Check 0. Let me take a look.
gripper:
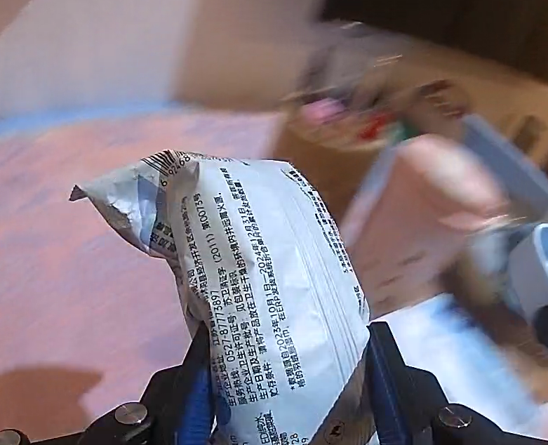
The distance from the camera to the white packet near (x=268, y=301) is 10.5cm.
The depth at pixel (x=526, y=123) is 105.9cm.
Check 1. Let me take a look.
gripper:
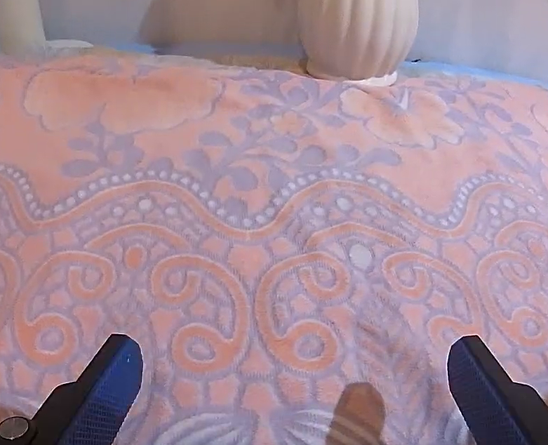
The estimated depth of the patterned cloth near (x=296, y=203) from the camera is 20.9cm.
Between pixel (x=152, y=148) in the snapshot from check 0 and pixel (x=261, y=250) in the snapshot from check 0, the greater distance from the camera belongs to pixel (x=152, y=148) in the snapshot from check 0.
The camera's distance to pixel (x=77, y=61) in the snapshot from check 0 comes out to 40.4cm.
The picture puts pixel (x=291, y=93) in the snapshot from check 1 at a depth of 28.7cm.
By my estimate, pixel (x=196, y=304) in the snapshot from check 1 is 16.3cm from the camera.
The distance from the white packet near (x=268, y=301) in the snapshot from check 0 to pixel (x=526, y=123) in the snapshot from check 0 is 123.5cm.
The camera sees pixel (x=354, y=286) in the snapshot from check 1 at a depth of 17.4cm.
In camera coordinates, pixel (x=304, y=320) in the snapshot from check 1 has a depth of 16.1cm.
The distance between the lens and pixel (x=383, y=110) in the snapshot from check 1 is 28.1cm.
